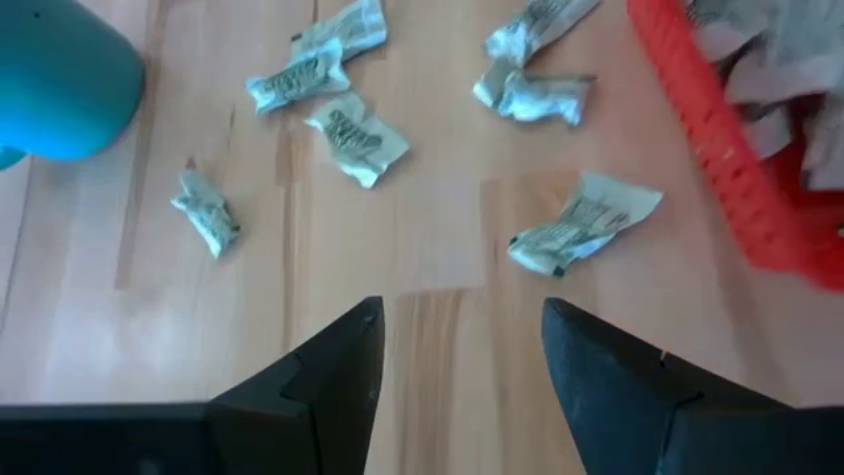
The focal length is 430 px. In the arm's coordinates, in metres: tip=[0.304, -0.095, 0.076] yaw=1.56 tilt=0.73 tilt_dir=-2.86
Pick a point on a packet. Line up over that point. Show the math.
Packet: pixel (579, 221)
Going straight down, the gripper lands at: (495, 345)
Error right in the image ~ 0.038 m
Error up in the image ~ 0.045 m
Image right, in the arm's axes = (cos(yaw), sin(yaw)) = (cos(1.56), sin(1.56)) = (0.011, 1.000)
Image up, in the arm's axes = (-sin(yaw), cos(yaw)) = (-1.000, 0.011)
Move = error right * image right + error up * image up = 0.038 * (0.011, 1.000) + 0.045 * (-1.000, 0.011) = (-0.045, 0.038) m
Goal = tip + move = (0.304, -0.095) + (-0.045, 0.038) = (0.259, -0.057) m
Length of the move = sqrt((-0.045)**2 + 0.038**2) = 0.059 m
Lined up before moving (within 0.02 m)? 0.059 >= 0.02, so no
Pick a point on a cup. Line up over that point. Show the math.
Cup: pixel (60, 73)
Going straight down, the gripper lands at: (495, 345)
Error right in the image ~ -0.230 m
Error up in the image ~ 0.149 m
Image right, in the arm's axes = (cos(yaw), sin(yaw)) = (cos(1.56), sin(1.56)) = (0.011, 1.000)
Image up, in the arm's axes = (-sin(yaw), cos(yaw)) = (-1.000, 0.011)
Move = error right * image right + error up * image up = -0.230 * (0.011, 1.000) + 0.149 * (-1.000, 0.011) = (-0.152, -0.228) m
Goal = tip + move = (0.304, -0.095) + (-0.152, -0.228) = (0.152, -0.323) m
Length of the move = sqrt((-0.152)**2 + (-0.228)**2) = 0.274 m
Lined up before moving (within 0.02 m)? 0.274 >= 0.02, so no
